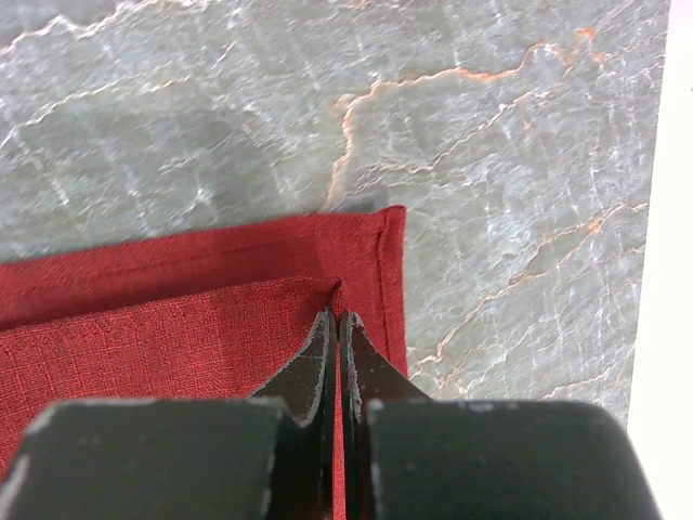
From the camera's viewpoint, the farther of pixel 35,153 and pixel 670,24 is pixel 670,24.
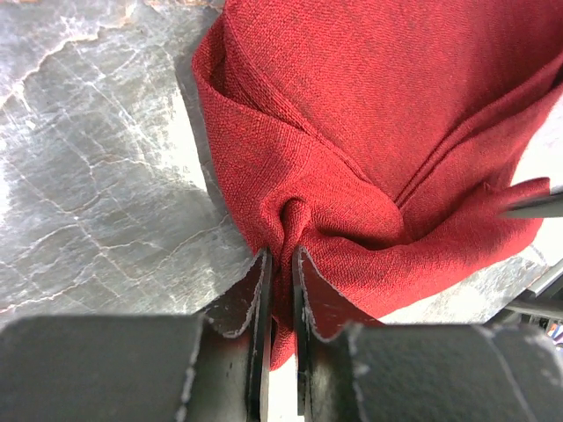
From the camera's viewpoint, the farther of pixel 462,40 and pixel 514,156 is pixel 514,156.
